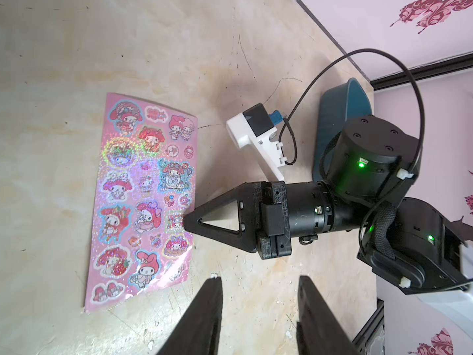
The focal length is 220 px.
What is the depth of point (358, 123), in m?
0.21
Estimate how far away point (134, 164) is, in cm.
20.1
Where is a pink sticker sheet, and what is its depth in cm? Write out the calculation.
Pixel: (142, 244)
Edges: (95, 202), (185, 210)
Size in pixels = sqrt((185 - 95)^2 + (210 - 202)^2) = 90 px
Actual size: about 8.1 cm
Distance = focal length * actual size / size in pixels = 220 * 8.1 / 90 = 19.8 cm
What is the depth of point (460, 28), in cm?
56.9
